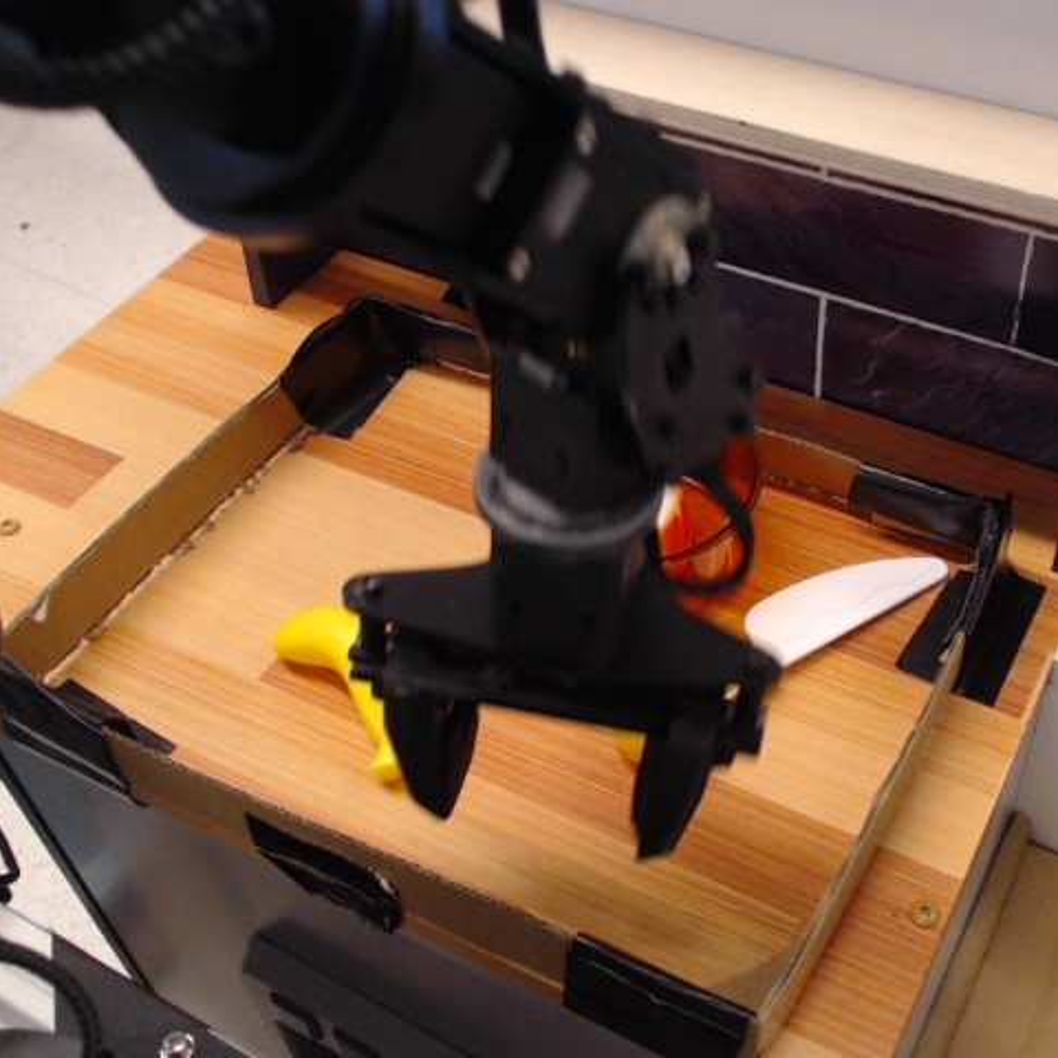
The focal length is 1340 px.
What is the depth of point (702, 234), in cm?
23.3
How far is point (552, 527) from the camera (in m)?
0.268
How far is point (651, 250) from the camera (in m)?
0.224
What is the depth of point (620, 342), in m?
0.234
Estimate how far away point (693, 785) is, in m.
0.318
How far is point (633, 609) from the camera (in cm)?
31.7
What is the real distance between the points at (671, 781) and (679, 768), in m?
0.006
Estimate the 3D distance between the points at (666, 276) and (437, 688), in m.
0.130
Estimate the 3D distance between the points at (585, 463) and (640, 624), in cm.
6.5
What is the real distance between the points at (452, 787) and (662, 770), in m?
0.065
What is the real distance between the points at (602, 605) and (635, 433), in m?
0.051
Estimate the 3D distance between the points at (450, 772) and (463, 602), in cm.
5.4
